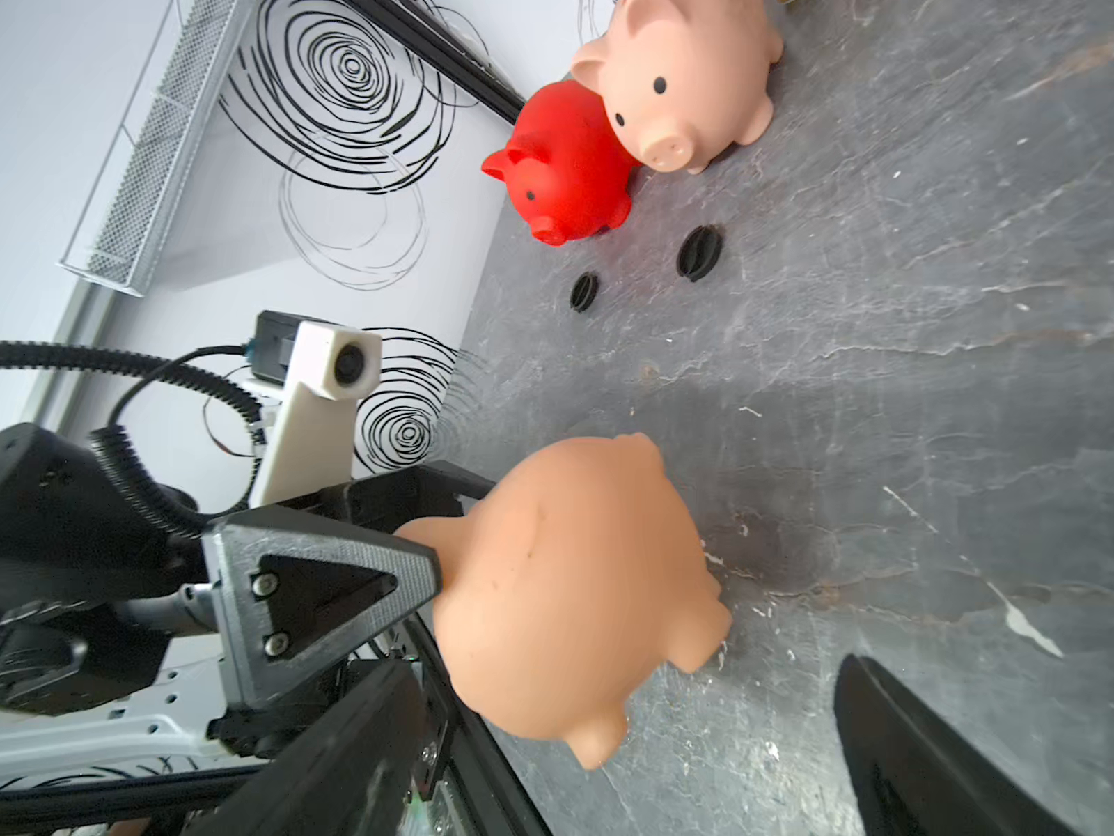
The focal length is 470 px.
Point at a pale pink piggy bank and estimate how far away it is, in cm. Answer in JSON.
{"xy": [679, 62], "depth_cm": 25.5}
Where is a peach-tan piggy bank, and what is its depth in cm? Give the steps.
Position in the image: (578, 596)
Edges: (447, 667), (700, 545)
Apparent size = sqrt((700 - 447)^2 + (667 - 545)^2) = 281 px
Actual size: about 10.0 cm
Depth = focal length * actual size / apparent size = 470 * 10.0 / 281 = 16.7 cm
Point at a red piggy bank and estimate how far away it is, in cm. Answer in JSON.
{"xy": [564, 164], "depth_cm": 36.4}
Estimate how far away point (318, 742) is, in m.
0.072
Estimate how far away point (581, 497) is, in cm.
16.9
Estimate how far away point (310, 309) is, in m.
0.665
